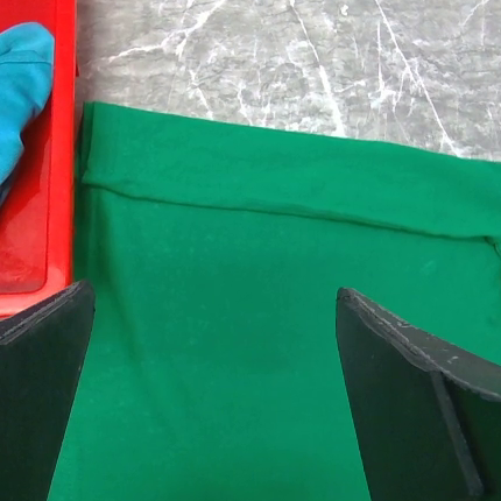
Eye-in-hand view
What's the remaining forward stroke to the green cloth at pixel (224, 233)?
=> Roughly 15.9 centimeters.
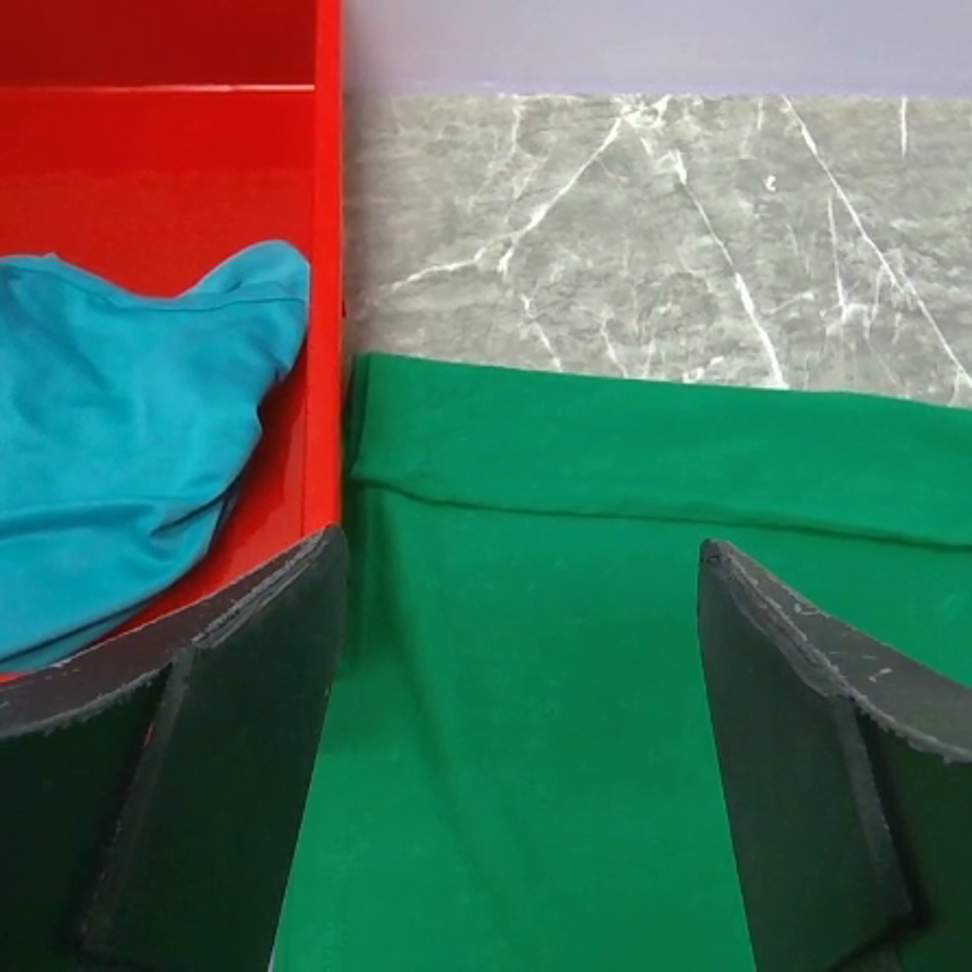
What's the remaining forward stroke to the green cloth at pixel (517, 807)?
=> Roughly 2.9 centimeters.
